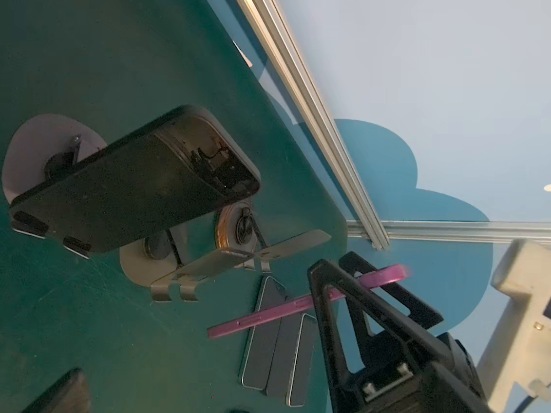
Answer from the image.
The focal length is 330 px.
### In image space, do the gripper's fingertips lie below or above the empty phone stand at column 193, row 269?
below

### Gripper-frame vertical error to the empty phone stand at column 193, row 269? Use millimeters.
84 millimeters down

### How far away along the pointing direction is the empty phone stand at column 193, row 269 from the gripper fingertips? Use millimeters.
152 millimeters

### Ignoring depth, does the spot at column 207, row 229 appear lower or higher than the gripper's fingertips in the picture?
higher

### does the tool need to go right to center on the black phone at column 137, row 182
no

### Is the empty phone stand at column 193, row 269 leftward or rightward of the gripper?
left

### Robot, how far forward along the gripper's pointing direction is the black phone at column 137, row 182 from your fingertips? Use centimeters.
10.2 centimeters

